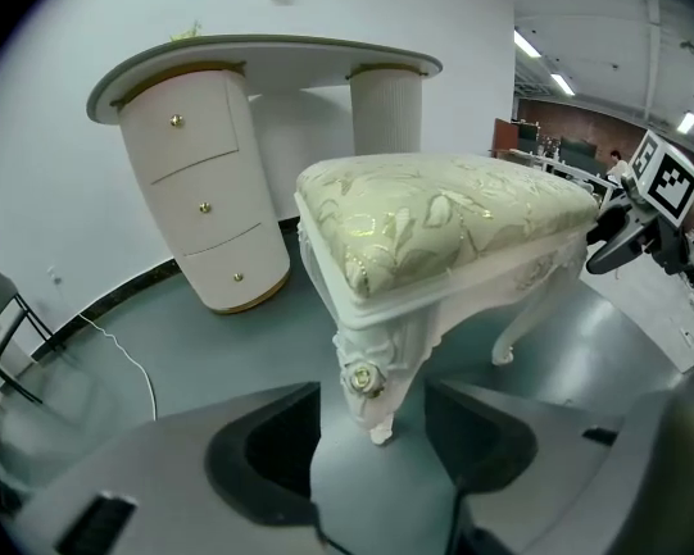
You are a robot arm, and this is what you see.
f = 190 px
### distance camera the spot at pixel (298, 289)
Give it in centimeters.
70.0 centimeters.

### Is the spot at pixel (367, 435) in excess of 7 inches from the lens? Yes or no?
Yes.

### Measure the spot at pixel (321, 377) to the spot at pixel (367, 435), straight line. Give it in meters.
0.170 meters.

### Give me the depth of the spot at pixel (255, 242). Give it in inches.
22.9 inches.

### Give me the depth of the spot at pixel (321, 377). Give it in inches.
17.0 inches.

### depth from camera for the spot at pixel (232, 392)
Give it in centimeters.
41.8 centimeters.

